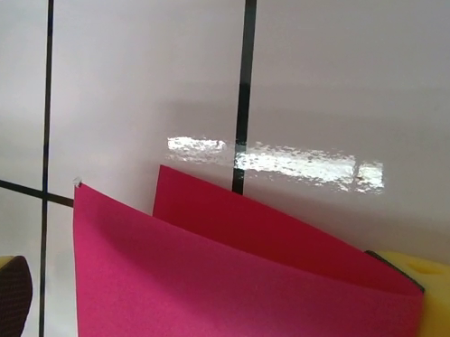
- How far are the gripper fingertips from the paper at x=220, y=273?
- Something like 0.8 centimetres.
